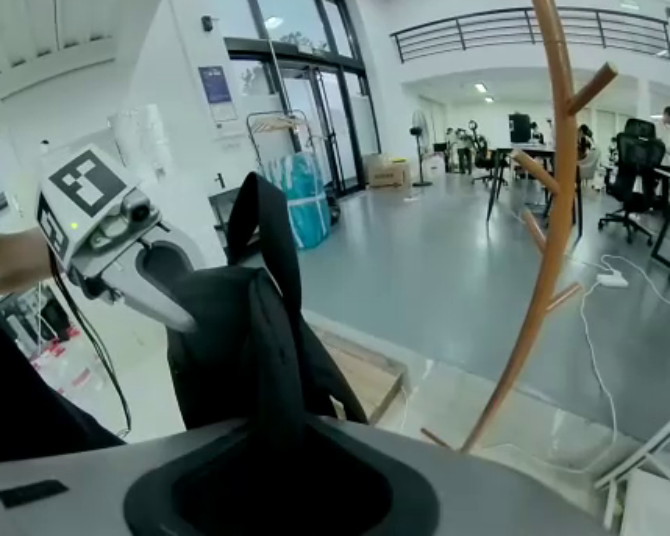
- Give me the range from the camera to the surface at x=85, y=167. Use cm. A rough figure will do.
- 13 centimeters
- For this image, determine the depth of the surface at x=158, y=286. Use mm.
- 175 millimeters
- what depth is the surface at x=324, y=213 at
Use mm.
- 2472 millimeters
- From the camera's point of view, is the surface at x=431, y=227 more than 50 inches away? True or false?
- true
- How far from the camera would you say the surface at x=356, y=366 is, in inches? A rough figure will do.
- 44 inches
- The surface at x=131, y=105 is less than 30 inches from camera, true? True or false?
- false
